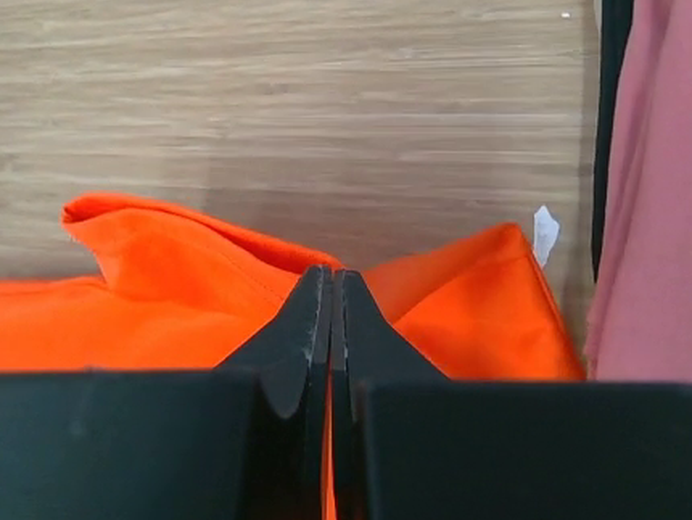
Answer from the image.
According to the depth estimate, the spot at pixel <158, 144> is thirty-four centimetres from the camera.
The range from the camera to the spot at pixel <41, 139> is thirty-seven centimetres.
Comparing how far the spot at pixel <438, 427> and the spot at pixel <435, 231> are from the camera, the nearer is the spot at pixel <438, 427>.
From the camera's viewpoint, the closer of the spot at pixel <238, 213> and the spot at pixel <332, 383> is the spot at pixel <332, 383>.
